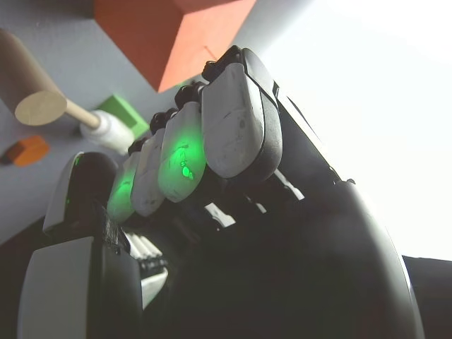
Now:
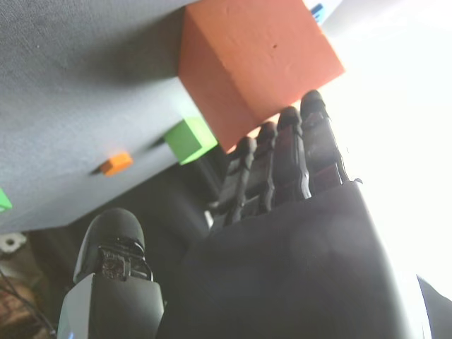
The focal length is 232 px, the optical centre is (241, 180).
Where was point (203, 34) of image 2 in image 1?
out of view
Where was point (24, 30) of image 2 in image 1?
out of view
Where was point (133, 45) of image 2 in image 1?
out of view
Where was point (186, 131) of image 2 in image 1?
[112, 109]
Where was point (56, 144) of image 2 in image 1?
out of view
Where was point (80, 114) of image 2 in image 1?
out of view
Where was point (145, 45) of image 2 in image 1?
out of view
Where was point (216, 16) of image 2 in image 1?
out of view
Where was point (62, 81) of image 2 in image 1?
out of view
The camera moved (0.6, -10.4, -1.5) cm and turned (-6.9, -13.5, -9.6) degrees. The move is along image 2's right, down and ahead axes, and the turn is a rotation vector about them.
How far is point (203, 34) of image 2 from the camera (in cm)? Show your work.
Match in image 1: out of view, so can't triangulate
Depth ~ 16.9 cm
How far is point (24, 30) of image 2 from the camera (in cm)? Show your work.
Match in image 1: out of view, so can't triangulate
Depth ~ 11.4 cm
